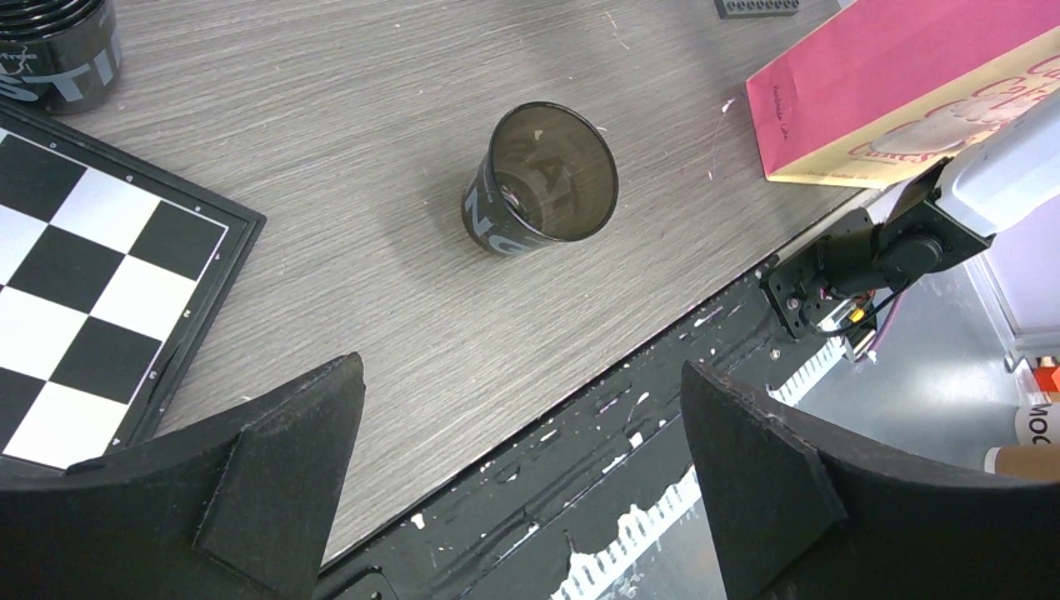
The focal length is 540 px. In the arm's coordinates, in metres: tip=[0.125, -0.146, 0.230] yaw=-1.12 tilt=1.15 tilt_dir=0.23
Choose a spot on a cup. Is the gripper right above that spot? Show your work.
Cup: at (539, 203)
Spot straight below the gripper: (371, 400)
Offset right in the picture ≈ 0.105 m
Offset up in the picture ≈ 0.144 m
Picture right, in the arm's axes = (cos(yaw), sin(yaw)) = (cos(-1.12), sin(-1.12)) = (0.436, -0.900)
Picture up, in the arm's axes = (-sin(yaw), cos(yaw)) = (0.900, 0.436)
Move = offset right · picture right + offset up · picture up = 0.105 · (0.436, -0.900) + 0.144 · (0.900, 0.436) = (0.175, -0.032) m
New position = tip + move = (0.125, -0.146) + (0.175, -0.032) = (0.300, -0.178) m
Distance to move = √(0.175² + (-0.032)²) = 0.178 m
Lined up (within 0.02 m)? 0.178 ≥ 0.02, so no
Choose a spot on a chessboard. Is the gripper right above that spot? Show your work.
Chessboard: at (126, 244)
Spot straight below the gripper: (371, 400)
Offset right in the picture ≈ -0.136 m
Offset up in the picture ≈ 0.076 m
Picture right, in the arm's axes = (cos(yaw), sin(yaw)) = (cos(-1.12), sin(-1.12)) = (0.436, -0.900)
Picture up, in the arm's axes = (-sin(yaw), cos(yaw)) = (0.900, 0.436)
Move = offset right · picture right + offset up · picture up = -0.136 · (0.436, -0.900) + 0.076 · (0.900, 0.436) = (0.009, 0.156) m
New position = tip + move = (0.125, -0.146) + (0.009, 0.156) = (0.134, 0.010) m
Distance to move = √(0.009² + 0.156²) = 0.156 m
Lined up (within 0.02 m)? 0.156 ≥ 0.02, so no
